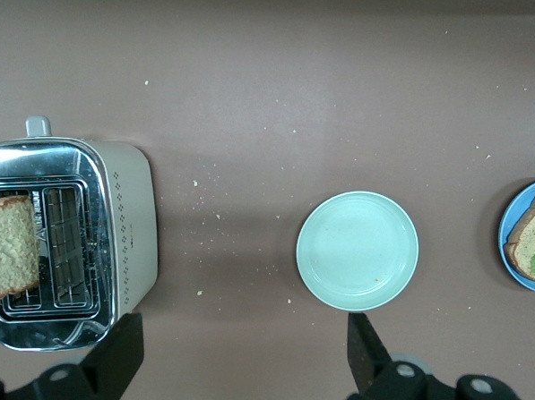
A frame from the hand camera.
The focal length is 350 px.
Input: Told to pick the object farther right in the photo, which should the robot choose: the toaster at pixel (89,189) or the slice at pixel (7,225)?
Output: the toaster
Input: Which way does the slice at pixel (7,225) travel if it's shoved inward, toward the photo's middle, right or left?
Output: right
